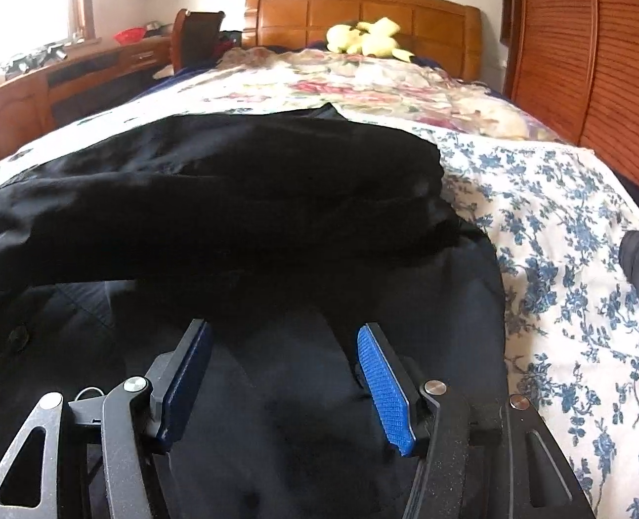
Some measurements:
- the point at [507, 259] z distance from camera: 26 cm
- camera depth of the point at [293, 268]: 20 cm
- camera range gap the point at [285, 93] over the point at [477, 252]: 54 cm
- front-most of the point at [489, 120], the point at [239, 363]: The point at [239, 363]
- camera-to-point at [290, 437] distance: 11 cm
